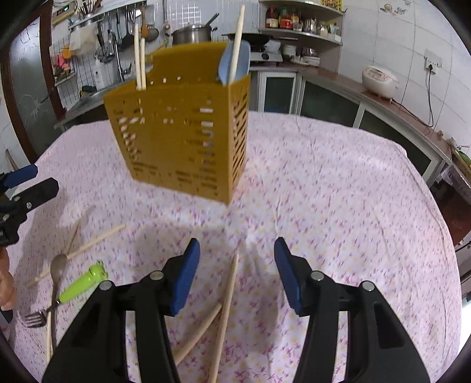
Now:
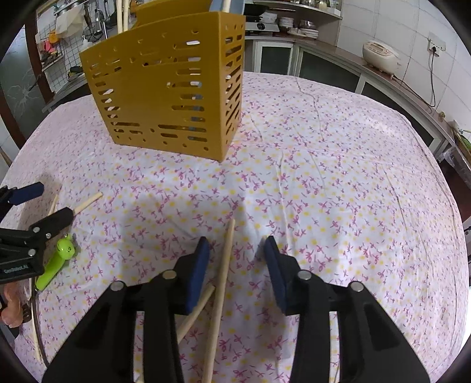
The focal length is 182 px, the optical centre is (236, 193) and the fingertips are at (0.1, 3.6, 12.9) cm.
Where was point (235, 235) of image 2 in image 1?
[238, 266]
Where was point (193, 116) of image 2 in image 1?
[206, 168]
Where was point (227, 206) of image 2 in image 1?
[233, 242]
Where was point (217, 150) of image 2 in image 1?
[225, 196]
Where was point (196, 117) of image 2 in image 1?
[208, 169]
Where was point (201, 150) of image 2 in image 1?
[212, 195]
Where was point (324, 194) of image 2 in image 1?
[313, 232]
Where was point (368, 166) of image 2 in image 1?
[357, 204]
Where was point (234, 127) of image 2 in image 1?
[240, 173]
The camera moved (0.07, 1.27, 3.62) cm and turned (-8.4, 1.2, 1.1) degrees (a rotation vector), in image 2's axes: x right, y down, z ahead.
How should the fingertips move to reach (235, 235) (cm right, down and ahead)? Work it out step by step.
In image 1: (238, 266)
Lens distortion: small
Without the rotation = (238, 266) rotated by (8.4, -1.2, -1.1) degrees = (235, 237)
Shift in y = 237 - 235 = 2 px, too small to triangulate
Depth ≈ 12.8 cm
Right of the camera = (x - centre x) · depth / focal length = (235 - 236) · 12.8 / 182 = -0.1 cm
Down from the camera = (y - centre y) · depth / focal length = (235 - 193) · 12.8 / 182 = 3.0 cm
Offset = (right, down, depth) - fingertips = (-0.1, 3.0, 12.8) - (0.1, 3.6, 12.9) = (-0.2, -0.6, -0.1) cm
Between the fingers? yes
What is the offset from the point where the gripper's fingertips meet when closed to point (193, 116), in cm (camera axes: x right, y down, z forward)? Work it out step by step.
In image 1: (206, 168)
Lens distortion: too large to triangulate
Depth ≈ 13.5 cm
Right of the camera ≈ -3.5 cm
Down from the camera ≈ -6.2 cm
Offset = (right, down, depth) - fingertips = (-3.5, -6.2, 13.5) - (0.1, 3.6, 12.9) = (-3.6, -9.8, 0.6) cm
Between the fingers? no
